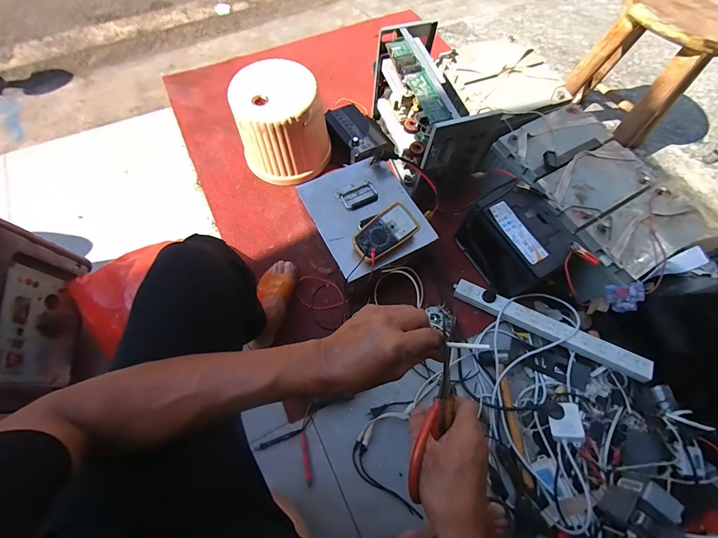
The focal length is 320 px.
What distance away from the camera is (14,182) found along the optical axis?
1009 millimetres

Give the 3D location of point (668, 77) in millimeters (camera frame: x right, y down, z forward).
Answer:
(836, -518, 861)

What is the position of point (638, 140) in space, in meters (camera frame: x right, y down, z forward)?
(1.003, -0.460, 1.145)

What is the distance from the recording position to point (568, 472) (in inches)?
28.38

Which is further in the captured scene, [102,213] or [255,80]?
[102,213]

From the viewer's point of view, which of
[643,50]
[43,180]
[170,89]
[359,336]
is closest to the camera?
[359,336]

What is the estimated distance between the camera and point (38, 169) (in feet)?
3.371

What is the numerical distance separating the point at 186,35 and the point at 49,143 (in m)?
0.734

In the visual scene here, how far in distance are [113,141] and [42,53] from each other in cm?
65.9

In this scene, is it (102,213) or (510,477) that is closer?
(510,477)

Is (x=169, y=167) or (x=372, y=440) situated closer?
(x=372, y=440)

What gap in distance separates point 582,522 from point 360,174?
94.6 centimetres

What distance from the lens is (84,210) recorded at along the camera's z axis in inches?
39.29

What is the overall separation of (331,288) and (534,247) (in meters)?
0.544

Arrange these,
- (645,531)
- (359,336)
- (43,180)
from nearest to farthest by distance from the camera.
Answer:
(359,336) < (645,531) < (43,180)

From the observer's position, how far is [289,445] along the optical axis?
0.784 m

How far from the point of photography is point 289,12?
1.517 meters

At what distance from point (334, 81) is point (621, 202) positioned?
3.490 feet

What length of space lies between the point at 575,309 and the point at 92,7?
2.236 m

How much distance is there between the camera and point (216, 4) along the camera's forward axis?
147.7cm

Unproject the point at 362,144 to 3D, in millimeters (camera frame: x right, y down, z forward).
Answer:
(13, -409, 1046)

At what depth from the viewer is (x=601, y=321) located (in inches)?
34.66

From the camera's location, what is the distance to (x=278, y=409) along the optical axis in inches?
31.31
